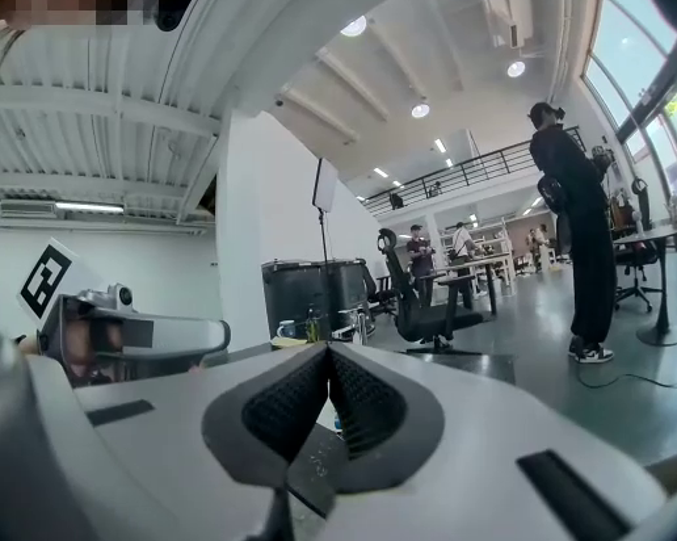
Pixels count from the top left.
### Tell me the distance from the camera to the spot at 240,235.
~1.29 m

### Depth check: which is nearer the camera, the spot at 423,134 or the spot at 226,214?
The spot at 226,214

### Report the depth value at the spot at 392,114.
~5.83 m

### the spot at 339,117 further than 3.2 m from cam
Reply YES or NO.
YES

